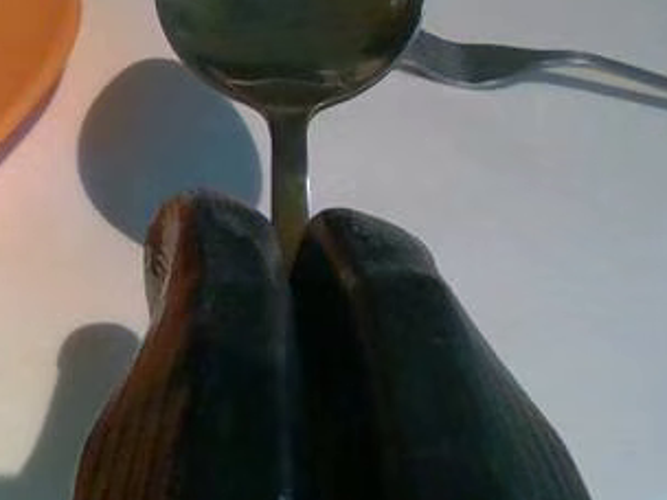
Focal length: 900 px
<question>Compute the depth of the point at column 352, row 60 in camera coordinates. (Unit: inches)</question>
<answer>5.5 in</answer>
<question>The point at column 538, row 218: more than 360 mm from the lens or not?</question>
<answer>no</answer>
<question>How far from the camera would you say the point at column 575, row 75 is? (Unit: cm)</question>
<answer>27.8 cm</answer>
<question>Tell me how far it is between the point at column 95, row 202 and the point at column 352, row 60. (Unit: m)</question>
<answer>0.070 m</answer>
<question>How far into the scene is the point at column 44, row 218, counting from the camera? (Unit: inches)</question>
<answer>6.8 in</answer>
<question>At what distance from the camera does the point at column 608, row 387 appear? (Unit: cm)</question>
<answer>17.9 cm</answer>
